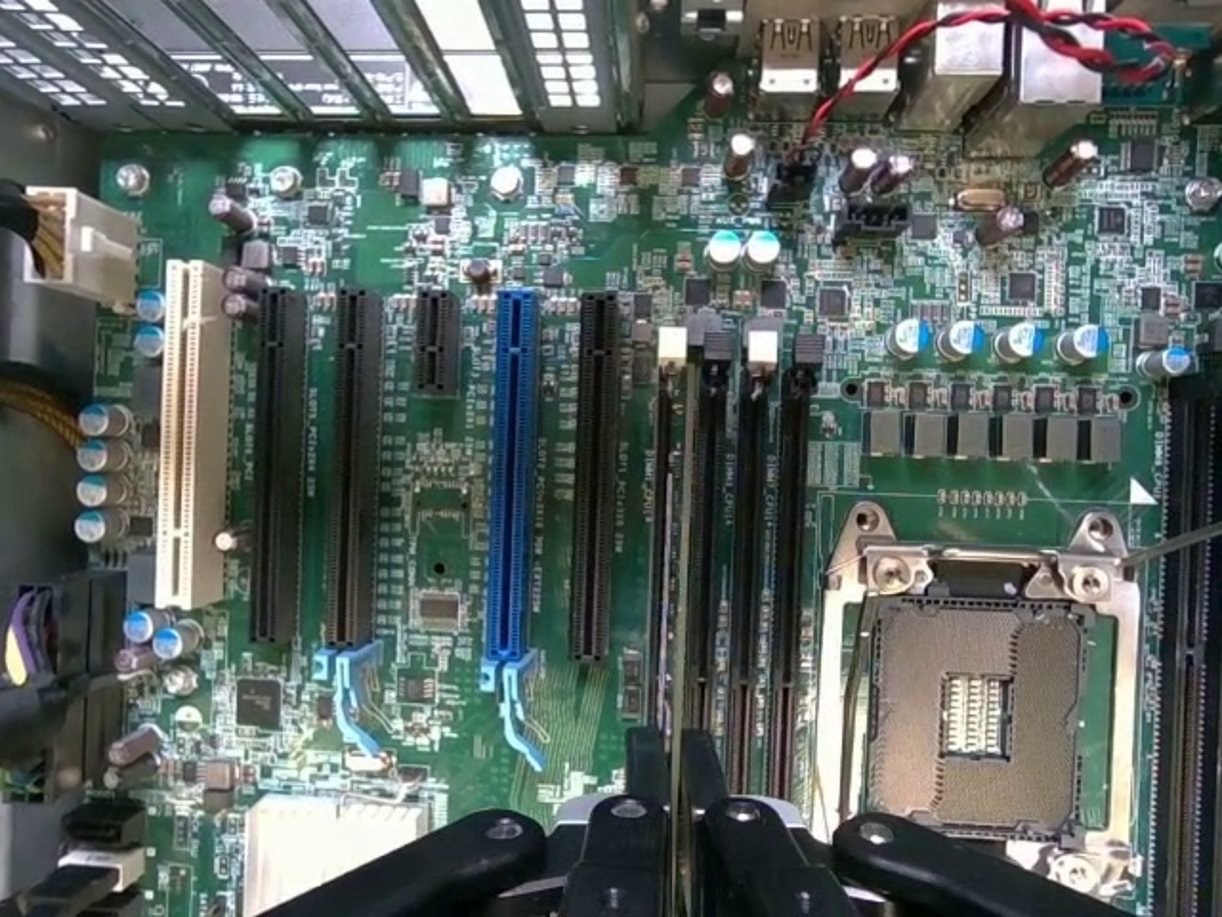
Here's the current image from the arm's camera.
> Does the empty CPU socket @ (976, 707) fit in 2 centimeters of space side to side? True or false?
False
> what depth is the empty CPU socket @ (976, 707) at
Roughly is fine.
18 centimeters
